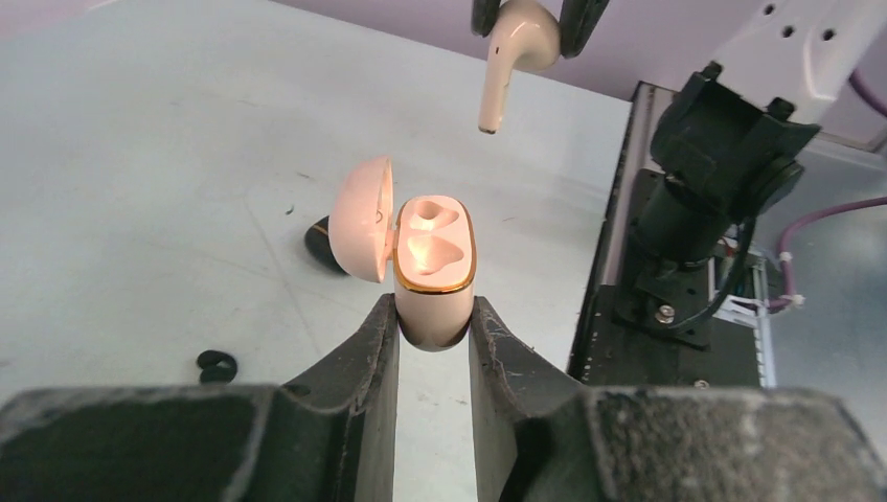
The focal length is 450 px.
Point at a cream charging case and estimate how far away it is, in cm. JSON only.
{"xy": [426, 241], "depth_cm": 13.0}
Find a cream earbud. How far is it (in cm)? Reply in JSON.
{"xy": [525, 36], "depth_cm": 10.4}
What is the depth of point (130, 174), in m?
0.392
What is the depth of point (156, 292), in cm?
31.5
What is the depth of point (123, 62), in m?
0.516
